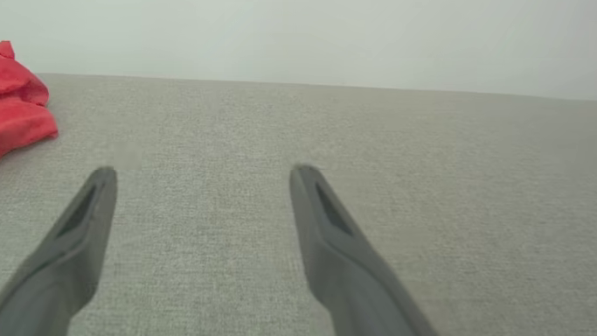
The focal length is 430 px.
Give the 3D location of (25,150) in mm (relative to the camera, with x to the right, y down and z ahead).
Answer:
(-205, -13, 284)

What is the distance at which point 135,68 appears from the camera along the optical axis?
23.90 inches

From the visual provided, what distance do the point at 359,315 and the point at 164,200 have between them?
0.683 ft

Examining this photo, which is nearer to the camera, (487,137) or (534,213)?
(534,213)

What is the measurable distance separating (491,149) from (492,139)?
0.02 m

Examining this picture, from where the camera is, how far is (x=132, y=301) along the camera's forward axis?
0.20 m

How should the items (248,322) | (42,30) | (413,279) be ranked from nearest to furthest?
1. (248,322)
2. (413,279)
3. (42,30)

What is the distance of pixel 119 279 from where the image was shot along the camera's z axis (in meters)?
0.21

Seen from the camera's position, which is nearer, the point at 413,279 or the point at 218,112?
the point at 413,279

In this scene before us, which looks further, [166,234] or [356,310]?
[166,234]

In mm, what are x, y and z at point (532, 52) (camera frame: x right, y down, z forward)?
(349, -175, 725)

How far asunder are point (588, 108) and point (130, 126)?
1.621 feet

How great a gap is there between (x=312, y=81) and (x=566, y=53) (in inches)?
15.36

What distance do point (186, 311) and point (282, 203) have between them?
0.10 m

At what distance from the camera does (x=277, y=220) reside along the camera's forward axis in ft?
0.88

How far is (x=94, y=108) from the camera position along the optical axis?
35.9cm

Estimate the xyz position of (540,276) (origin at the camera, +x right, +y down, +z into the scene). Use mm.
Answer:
(137, 62, 275)

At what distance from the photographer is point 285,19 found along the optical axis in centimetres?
62.0

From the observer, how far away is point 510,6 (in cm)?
68.0

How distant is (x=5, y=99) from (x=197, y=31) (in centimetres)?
35.2

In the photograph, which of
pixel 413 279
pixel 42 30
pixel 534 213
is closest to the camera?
pixel 413 279

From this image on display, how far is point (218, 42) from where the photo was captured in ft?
2.02

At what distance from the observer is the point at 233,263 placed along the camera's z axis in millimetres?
234
